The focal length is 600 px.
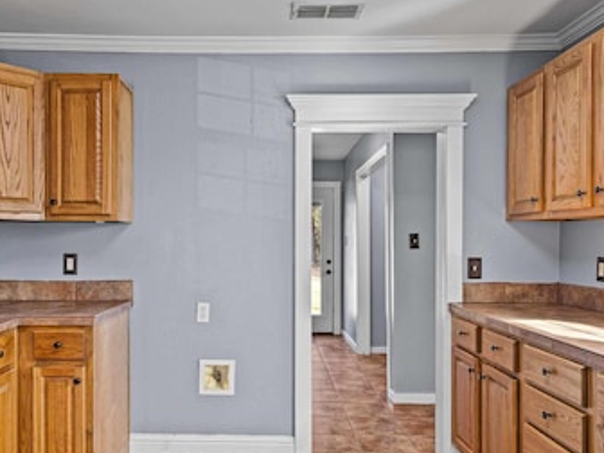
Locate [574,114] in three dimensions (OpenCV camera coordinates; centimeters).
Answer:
(122, -50, 283)

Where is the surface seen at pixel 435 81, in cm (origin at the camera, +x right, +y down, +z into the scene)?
(77, -84, 359)

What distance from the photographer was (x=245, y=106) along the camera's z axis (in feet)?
11.6

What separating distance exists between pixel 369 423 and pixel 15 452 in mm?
2379

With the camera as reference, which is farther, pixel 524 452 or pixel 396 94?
pixel 396 94

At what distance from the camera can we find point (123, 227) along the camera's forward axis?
3469 mm

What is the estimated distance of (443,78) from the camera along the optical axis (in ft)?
11.8

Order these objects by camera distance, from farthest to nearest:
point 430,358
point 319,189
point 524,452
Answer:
point 319,189 → point 430,358 → point 524,452

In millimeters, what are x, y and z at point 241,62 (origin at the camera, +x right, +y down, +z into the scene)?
(-357, -956, 3538)

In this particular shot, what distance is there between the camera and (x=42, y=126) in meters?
3.08

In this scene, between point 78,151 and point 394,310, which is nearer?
point 78,151

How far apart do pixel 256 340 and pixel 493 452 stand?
4.56ft

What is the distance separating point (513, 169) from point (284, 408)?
6.20 feet

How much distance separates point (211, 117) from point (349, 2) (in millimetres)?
1017

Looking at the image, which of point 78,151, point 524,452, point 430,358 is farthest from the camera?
point 430,358

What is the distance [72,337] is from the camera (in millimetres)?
2761

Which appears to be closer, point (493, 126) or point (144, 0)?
point (144, 0)

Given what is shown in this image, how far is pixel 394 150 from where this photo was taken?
491cm

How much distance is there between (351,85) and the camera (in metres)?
3.58

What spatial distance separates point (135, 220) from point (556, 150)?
2.27 meters

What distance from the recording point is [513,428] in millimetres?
2680

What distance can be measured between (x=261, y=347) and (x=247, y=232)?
26.8 inches

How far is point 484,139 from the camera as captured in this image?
359cm
